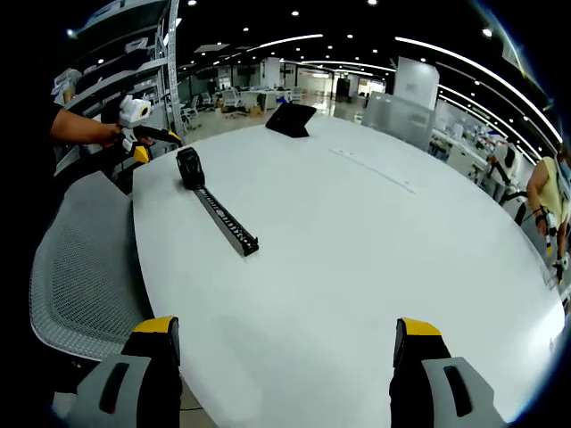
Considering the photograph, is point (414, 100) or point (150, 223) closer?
point (150, 223)

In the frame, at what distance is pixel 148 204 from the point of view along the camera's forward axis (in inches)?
13.69

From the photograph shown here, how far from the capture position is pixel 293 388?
13.9 cm

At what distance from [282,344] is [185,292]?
0.139 m

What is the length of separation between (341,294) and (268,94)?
4.708 m

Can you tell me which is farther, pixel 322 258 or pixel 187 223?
pixel 187 223

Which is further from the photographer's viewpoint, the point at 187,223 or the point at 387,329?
the point at 187,223

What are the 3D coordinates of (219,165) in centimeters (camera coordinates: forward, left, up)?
(45.7, 18.2, 16.3)

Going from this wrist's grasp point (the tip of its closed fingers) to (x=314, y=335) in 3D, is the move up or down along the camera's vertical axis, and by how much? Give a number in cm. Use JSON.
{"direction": "down", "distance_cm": 5.9}

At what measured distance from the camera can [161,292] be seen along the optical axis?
0.204 m

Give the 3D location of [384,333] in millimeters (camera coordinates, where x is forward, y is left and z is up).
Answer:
(180, -116, -129)

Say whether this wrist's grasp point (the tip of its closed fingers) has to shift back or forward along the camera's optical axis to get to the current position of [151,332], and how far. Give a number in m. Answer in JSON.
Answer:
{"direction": "back", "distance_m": 0.051}

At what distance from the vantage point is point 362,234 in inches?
11.58

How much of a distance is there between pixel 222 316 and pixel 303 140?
1.927 ft

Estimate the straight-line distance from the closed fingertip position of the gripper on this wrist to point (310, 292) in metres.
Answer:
0.102

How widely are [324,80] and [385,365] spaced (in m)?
6.671

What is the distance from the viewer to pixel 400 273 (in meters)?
0.240

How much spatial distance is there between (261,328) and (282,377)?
62 millimetres

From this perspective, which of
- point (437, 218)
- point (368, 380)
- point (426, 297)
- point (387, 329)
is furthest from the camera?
point (437, 218)

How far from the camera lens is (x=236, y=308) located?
0.666 ft

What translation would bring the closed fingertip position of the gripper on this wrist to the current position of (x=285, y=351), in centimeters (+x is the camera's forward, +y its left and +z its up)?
(4.4, 0.6, -7.1)

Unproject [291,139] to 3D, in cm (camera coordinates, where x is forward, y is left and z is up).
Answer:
(60.3, -1.1, 30.2)

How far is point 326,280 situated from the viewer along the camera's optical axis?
23.5 centimetres

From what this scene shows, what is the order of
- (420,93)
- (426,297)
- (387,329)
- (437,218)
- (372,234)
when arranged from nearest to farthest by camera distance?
(387,329), (426,297), (372,234), (437,218), (420,93)

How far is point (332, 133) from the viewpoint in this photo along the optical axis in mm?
692

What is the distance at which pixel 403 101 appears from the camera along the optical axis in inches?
32.83

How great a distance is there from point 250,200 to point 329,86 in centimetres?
645.0
